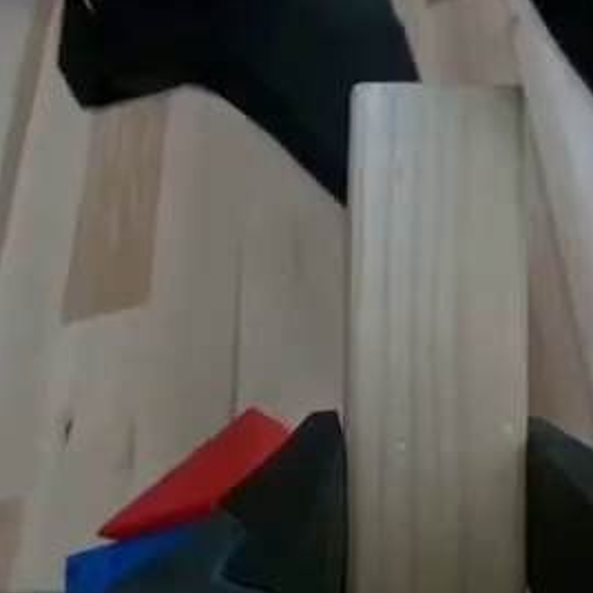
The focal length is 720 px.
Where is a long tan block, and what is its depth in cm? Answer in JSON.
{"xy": [434, 299], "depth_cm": 9.7}
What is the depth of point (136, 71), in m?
0.150
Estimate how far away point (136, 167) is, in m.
0.340
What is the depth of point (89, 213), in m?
0.338
